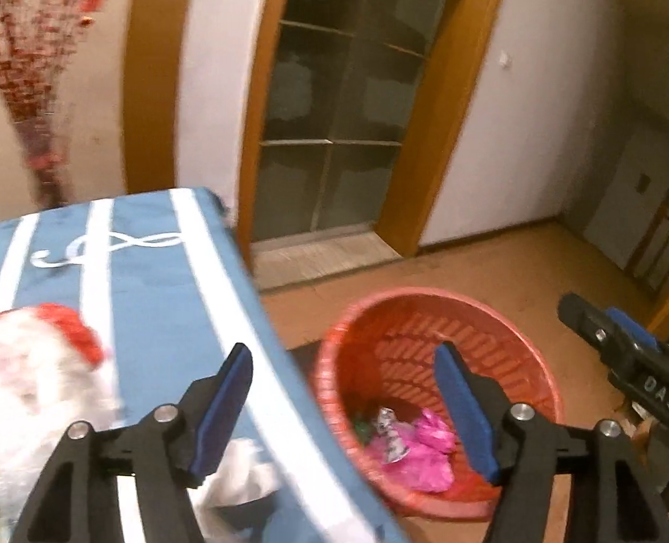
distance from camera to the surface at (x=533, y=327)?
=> 160.1 cm.
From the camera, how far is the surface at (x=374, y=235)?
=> 197.8 cm.
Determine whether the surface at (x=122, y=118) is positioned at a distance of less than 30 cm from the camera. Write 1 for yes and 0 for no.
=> 0
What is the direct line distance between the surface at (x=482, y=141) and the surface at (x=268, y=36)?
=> 130.9 cm.
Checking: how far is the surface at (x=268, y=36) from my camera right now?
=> 73.1 cm.
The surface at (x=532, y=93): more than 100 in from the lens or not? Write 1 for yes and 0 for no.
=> 0
